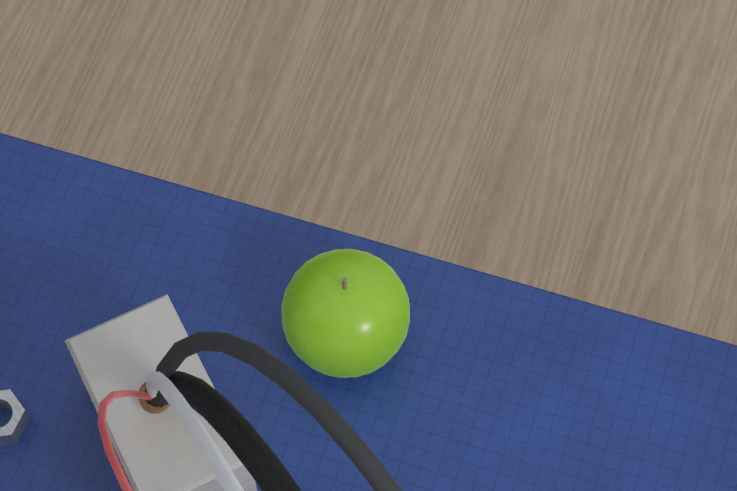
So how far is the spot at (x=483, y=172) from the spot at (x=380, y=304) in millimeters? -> 941 mm
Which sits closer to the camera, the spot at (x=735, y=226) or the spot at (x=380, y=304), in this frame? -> the spot at (x=380, y=304)
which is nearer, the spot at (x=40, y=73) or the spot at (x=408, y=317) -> the spot at (x=408, y=317)
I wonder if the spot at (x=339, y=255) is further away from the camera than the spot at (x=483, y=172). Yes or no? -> no
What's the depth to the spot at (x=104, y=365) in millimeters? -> 788 mm
